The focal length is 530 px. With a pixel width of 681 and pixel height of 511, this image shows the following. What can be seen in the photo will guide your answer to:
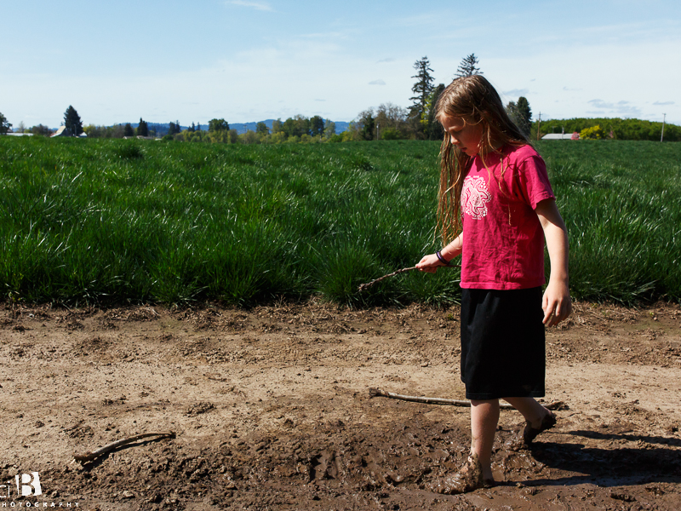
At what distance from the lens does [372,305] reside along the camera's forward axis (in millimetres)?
4022

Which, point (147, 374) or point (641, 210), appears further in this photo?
point (641, 210)

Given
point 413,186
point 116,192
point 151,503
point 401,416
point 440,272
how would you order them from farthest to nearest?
point 413,186 > point 116,192 > point 440,272 > point 401,416 > point 151,503

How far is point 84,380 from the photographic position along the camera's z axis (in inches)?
107

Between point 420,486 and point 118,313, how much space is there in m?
2.48

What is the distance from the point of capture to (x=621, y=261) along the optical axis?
4.26m

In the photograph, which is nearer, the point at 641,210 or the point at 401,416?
the point at 401,416

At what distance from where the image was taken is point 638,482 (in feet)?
6.69

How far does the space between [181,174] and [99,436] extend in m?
5.94

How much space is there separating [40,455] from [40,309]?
1.82m

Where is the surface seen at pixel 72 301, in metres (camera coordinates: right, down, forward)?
(-1.89, 0.32, 3.75)

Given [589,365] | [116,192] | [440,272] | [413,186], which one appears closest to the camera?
[589,365]

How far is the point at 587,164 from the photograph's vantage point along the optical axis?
43.2 feet

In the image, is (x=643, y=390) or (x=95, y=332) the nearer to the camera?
(x=643, y=390)

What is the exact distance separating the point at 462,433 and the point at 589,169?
9.50 meters

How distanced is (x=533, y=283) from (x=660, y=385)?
1.52 metres

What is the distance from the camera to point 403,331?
3.58m

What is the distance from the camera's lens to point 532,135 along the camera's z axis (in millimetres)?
2098

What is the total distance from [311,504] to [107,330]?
2.10 metres

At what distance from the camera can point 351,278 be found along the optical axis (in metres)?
3.98

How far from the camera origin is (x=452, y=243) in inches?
88.7

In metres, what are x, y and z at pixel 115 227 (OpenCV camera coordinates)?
(-1.85, -0.23, 4.38)

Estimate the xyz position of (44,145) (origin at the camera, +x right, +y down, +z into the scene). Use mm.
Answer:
(-6645, -2477, 11939)
